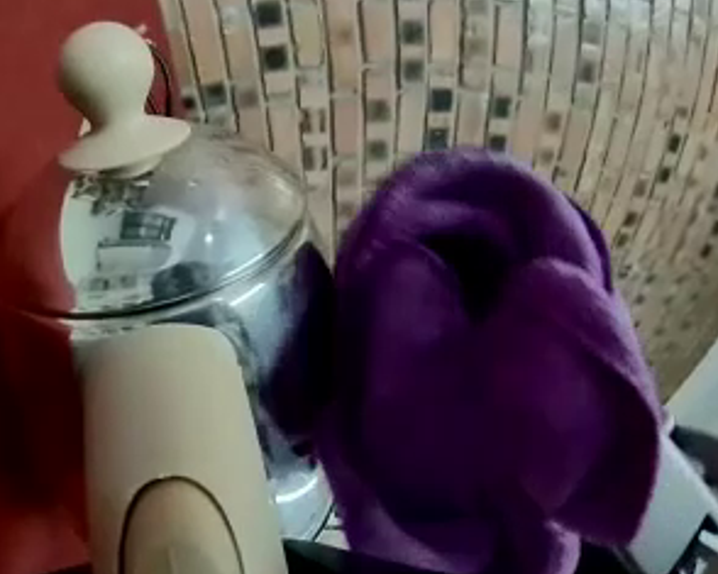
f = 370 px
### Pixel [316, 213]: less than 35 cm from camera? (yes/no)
no

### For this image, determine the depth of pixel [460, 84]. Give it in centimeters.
approx. 70.8 cm

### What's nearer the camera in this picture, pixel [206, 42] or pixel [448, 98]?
pixel [206, 42]

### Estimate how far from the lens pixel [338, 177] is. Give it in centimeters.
approx. 78.2 cm

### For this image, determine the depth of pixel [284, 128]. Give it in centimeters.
approx. 70.4 cm

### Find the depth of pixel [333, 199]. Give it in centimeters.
approx. 80.9 cm

